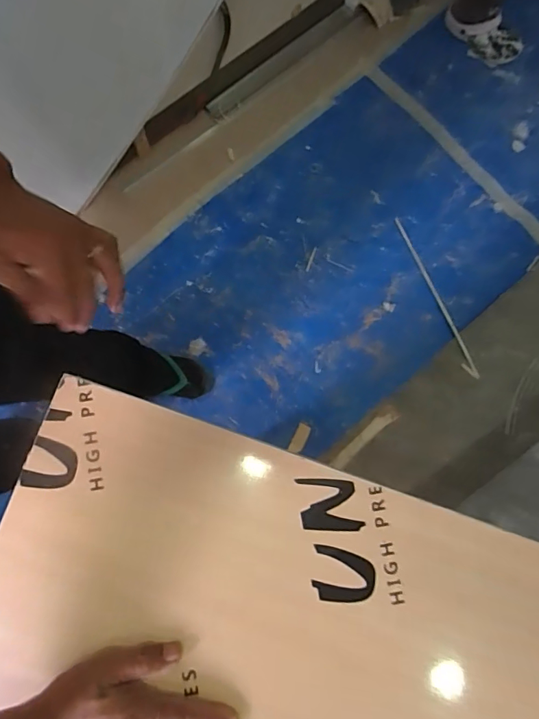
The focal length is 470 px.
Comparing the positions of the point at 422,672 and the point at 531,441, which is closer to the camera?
the point at 422,672

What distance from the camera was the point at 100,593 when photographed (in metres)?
0.43

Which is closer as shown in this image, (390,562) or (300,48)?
(390,562)

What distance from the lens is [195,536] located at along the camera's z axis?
0.43m

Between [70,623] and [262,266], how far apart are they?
1065 millimetres

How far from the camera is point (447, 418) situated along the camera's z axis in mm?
1284

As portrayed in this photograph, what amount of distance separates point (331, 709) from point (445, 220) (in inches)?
50.52

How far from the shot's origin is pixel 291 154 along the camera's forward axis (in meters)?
1.42

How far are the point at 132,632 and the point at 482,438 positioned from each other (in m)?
1.10

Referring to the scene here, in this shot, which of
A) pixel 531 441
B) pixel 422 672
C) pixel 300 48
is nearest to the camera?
pixel 422 672

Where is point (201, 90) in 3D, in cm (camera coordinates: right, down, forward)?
(-19.6, -77.2, 134.8)

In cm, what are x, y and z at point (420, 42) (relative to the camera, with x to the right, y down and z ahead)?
(46.8, -98.5, 145.5)

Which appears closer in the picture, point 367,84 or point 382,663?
point 382,663

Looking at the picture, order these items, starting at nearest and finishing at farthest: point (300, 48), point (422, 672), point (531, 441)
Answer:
point (422, 672) → point (531, 441) → point (300, 48)

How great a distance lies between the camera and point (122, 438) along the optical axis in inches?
17.64

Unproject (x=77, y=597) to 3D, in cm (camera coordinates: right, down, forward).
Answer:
(-17.6, 21.8, 43.1)

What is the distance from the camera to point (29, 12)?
3.824 ft

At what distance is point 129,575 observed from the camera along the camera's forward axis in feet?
1.41

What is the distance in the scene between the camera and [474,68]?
1475 mm

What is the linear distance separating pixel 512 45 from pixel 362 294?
35.14 inches

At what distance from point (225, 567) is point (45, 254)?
320mm

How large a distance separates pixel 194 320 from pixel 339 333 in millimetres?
406

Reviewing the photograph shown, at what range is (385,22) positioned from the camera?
148.4cm
